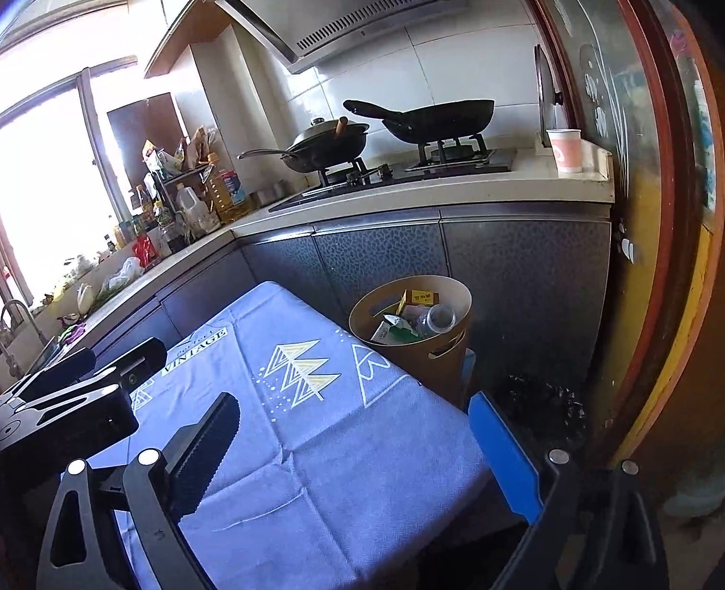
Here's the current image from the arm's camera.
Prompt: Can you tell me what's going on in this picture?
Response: A robot's gripper reaches over a blue cloth-covered surface in a kitchen with pans on a stove, a cluttered counter by a window and an open bin of rubbish.

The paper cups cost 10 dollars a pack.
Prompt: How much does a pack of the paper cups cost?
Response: A pack of the paper cups costs 10 dollars.

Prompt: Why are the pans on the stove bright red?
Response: They aren't red; the pans on the stove are black.

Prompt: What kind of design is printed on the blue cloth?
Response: It has white and pale yellow triangular shapes that look like trees, along with some lettering.

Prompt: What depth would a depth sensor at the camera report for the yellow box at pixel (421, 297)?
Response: 49.1 cm

